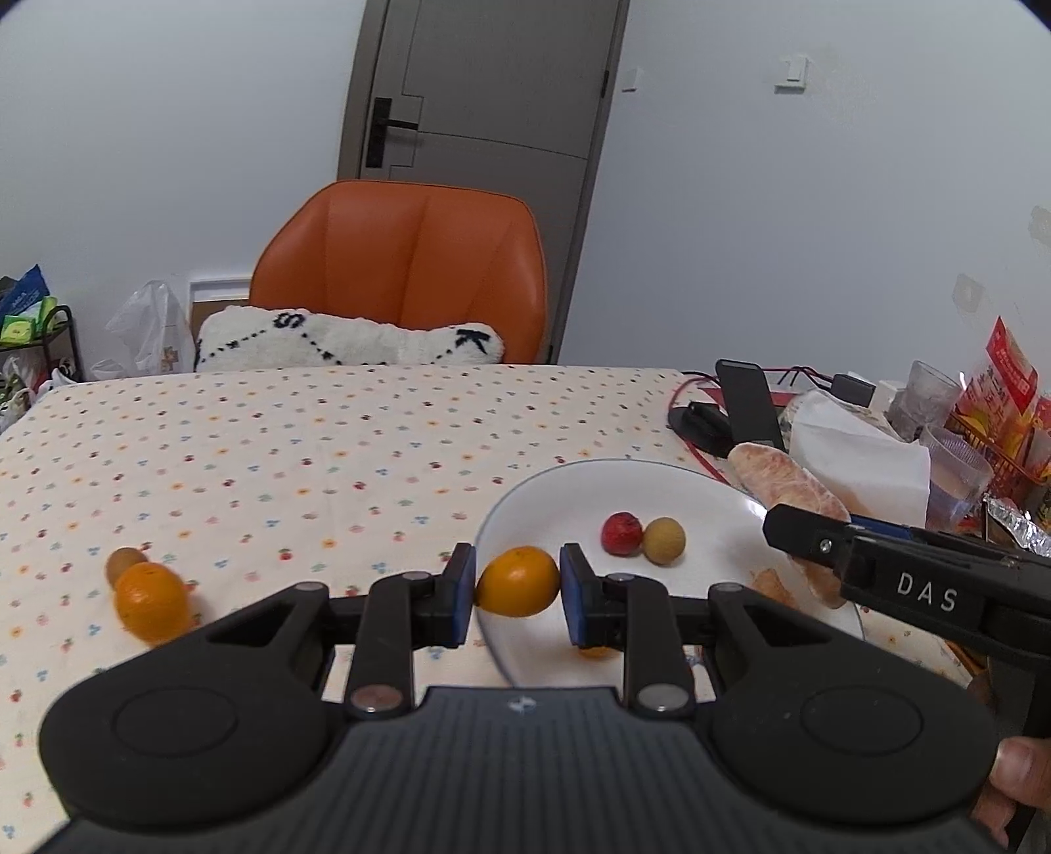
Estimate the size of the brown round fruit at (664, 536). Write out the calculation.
True span ≈ 2.7 cm
Opposite edges: (664, 517), (664, 565)
Span in pixels = 565 - 517 = 48 px
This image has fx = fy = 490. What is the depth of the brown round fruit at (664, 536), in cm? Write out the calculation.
Distance from the camera = focal length × true span / span in pixels = 490 × 2.7 / 48 = 27.6 cm
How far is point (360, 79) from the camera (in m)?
1.15
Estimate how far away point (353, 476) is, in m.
0.30
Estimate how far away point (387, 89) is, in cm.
119.5
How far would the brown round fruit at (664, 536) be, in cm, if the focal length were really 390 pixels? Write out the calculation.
Distance from the camera = focal length × true span / span in pixels = 390 × 2.7 / 48 = 21.9 cm
